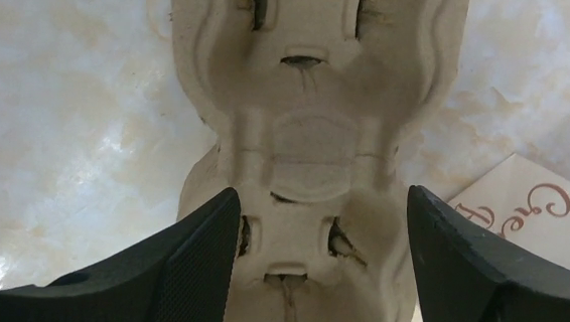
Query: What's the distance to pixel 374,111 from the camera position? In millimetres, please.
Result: The camera is 177 millimetres from pixel 374,111.
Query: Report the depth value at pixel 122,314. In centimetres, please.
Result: It's 6.6 centimetres away.
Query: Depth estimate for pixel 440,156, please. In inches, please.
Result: About 10.6 inches.
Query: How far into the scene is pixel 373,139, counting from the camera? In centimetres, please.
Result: It's about 17.2 centimetres away.
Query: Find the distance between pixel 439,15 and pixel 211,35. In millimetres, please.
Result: They're about 82 millimetres apart.
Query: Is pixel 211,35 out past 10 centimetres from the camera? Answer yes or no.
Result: Yes
